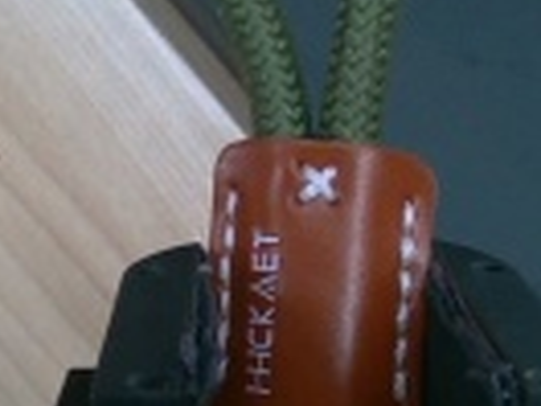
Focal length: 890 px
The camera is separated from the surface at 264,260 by 4 inches.
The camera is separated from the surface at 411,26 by 9 inches.
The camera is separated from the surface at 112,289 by 9 inches.
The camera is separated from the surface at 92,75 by 9 inches.
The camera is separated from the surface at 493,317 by 3 inches.
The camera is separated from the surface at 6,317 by 9 inches.
